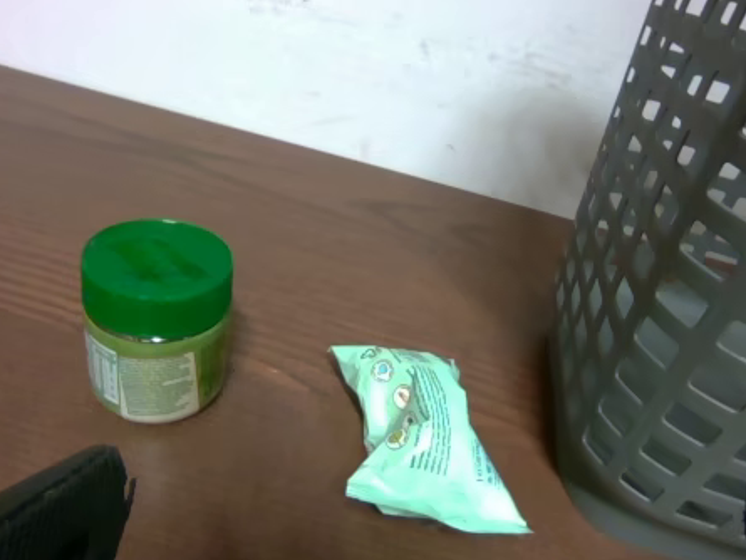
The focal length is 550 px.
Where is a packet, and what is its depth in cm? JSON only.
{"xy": [426, 477], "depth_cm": 24.0}
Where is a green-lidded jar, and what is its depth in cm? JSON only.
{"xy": [158, 267], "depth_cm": 24.3}
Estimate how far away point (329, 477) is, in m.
0.273
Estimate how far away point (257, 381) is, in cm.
31.2
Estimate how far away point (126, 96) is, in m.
0.595
